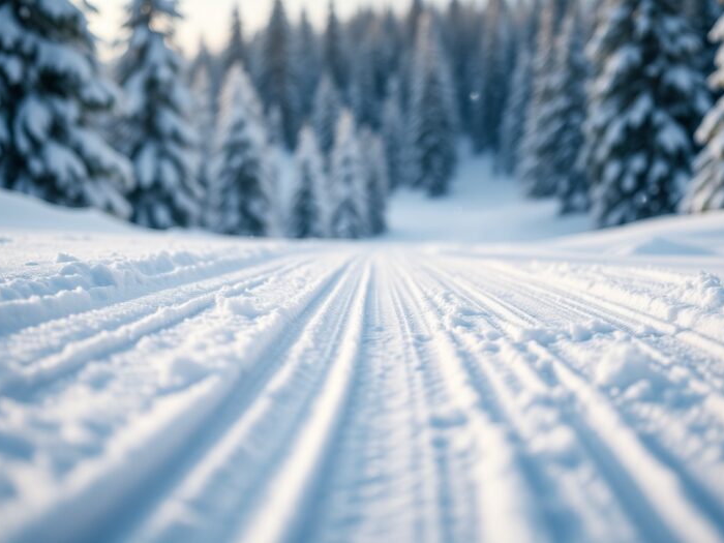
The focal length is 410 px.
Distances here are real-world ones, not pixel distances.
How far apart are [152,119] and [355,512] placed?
17.0 metres

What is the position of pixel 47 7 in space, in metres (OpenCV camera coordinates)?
(-7.26, -6.09, 9.68)

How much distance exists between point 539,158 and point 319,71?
1503 inches

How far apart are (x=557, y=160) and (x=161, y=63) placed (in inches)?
839

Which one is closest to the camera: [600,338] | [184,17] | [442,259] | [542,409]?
[542,409]

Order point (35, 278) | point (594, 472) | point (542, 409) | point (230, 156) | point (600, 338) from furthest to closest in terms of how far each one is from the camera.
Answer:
point (230, 156), point (35, 278), point (600, 338), point (542, 409), point (594, 472)

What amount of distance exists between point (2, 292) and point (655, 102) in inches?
674

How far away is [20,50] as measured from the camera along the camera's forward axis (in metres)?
9.69

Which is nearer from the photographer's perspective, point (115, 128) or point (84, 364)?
point (84, 364)

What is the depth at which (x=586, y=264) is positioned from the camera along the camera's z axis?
5.39m

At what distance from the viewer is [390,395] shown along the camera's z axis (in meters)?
1.82

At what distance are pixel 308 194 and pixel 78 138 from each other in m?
14.7

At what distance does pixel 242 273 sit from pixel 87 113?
9.46 m

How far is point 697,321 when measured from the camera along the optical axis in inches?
98.4

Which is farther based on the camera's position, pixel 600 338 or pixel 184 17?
pixel 184 17

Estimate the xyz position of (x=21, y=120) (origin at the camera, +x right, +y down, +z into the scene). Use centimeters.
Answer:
(-783, -347, 965)

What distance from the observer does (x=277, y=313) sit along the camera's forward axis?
2.85 m

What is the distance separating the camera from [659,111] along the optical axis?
13.2m

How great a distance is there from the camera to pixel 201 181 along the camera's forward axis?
23.9 m

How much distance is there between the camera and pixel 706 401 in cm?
157

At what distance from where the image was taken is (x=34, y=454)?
1.20 meters

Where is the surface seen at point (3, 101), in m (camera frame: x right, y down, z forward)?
(-8.23, -3.90, 9.66)

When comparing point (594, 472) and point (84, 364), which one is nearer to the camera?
point (594, 472)
